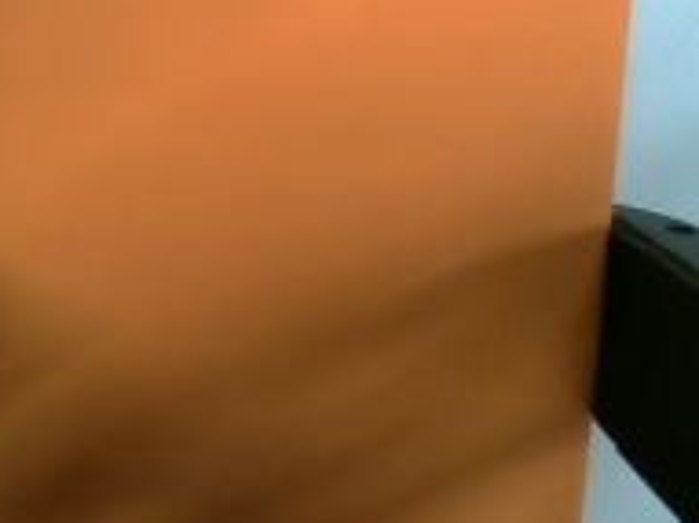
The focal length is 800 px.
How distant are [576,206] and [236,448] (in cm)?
4.4

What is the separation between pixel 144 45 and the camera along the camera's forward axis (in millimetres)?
76

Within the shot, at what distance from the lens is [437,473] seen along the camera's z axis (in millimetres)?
91

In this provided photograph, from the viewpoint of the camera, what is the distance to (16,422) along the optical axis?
0.082m

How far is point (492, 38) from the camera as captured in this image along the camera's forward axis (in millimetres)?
82

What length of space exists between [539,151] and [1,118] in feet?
0.181

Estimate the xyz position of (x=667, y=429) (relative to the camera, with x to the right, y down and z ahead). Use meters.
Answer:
(0.031, 0.016, 0.084)

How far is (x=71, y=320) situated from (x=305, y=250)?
2.6 centimetres

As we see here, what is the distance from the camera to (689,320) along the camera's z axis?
8.0 centimetres

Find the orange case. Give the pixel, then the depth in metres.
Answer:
[272, 144], 0.081 metres

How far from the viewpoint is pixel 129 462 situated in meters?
0.085

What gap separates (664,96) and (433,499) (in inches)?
2.26

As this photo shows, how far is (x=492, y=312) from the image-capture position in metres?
0.089

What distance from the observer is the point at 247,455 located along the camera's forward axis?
0.087m

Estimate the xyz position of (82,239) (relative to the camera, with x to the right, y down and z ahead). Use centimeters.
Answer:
(-2.8, -0.2, 7.9)
